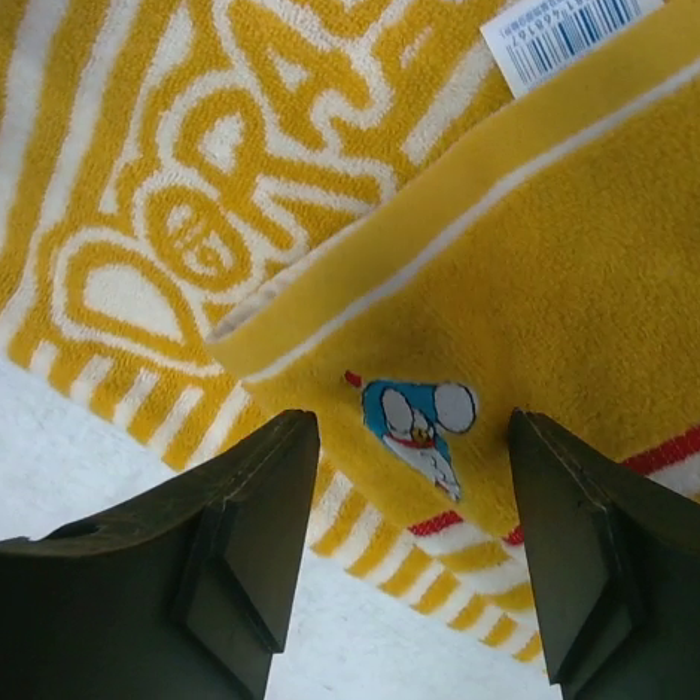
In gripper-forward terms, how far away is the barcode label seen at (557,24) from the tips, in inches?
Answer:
2.3
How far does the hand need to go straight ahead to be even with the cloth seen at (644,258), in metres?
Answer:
0.025
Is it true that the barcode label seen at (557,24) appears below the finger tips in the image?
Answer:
no
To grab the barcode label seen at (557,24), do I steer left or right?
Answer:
right
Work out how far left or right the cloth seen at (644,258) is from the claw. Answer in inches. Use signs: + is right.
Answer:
+2.3
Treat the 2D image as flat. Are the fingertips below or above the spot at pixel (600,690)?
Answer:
above
